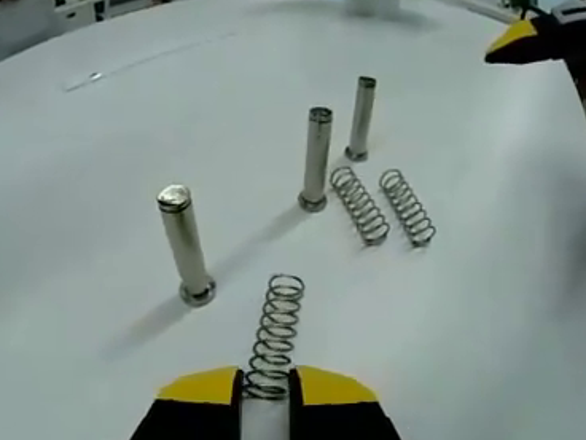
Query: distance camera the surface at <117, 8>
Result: 2.194 meters
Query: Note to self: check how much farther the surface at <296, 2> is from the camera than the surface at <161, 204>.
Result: 0.730 meters
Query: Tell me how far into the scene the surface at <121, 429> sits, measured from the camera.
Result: 0.100 meters
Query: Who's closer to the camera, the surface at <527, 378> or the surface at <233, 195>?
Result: The surface at <527, 378>
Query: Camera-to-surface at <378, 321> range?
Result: 0.143 meters
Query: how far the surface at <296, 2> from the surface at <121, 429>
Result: 1.032 meters
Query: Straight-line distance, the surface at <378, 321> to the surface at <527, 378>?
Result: 0.083 meters
